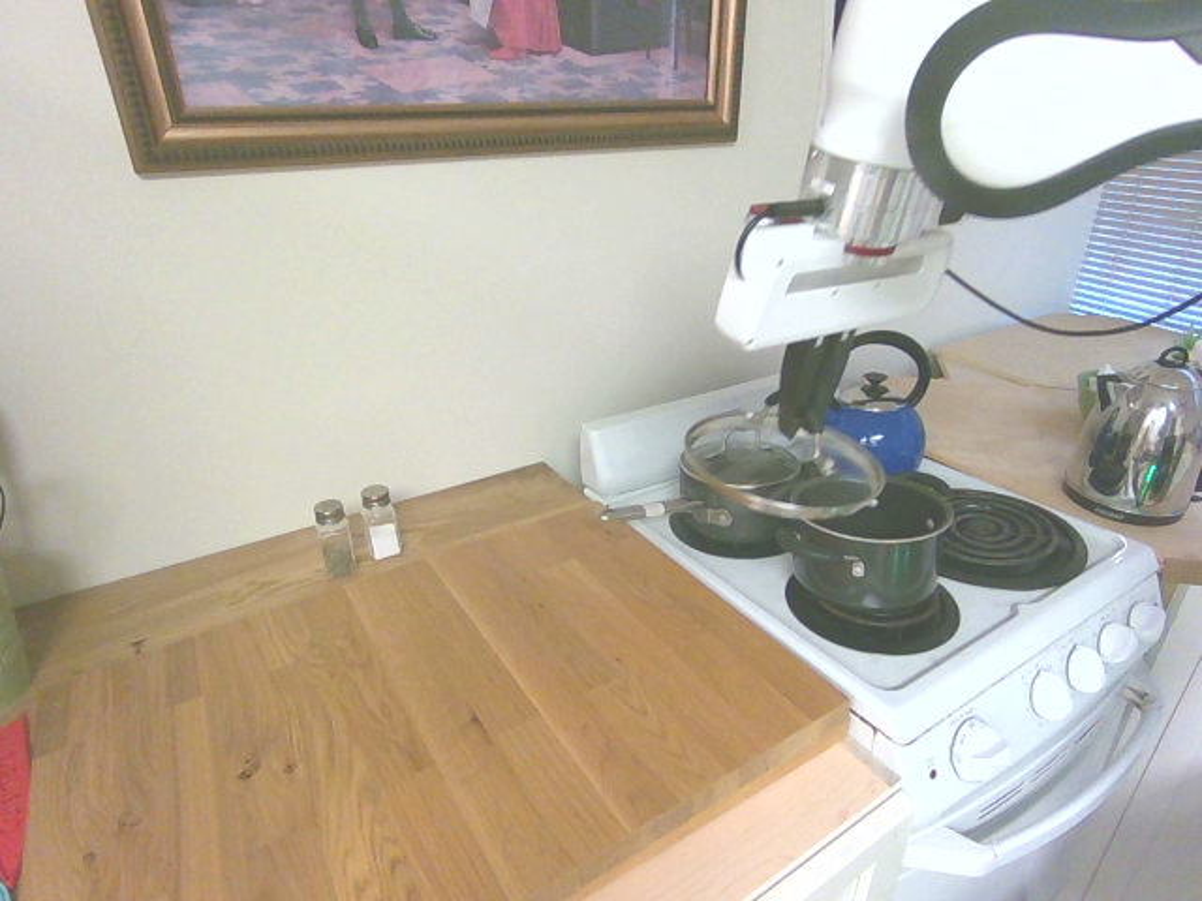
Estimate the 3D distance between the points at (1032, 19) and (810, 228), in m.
0.18
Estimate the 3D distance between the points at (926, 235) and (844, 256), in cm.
7.2
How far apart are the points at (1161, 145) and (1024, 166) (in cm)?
5.3
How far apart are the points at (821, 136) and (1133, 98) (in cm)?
19.2
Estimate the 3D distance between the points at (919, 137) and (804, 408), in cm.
25.2
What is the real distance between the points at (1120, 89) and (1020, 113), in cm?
3.8
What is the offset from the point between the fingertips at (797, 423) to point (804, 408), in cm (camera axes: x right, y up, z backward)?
-0.1, 1.1, 2.5
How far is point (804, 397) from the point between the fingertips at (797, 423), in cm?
3.9
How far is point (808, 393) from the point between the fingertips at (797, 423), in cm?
4.1
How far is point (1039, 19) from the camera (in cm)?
33.5
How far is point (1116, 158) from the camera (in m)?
0.34
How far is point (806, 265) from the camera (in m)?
0.50
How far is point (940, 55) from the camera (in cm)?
36.9
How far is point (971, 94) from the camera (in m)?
0.35
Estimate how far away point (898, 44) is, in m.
0.43
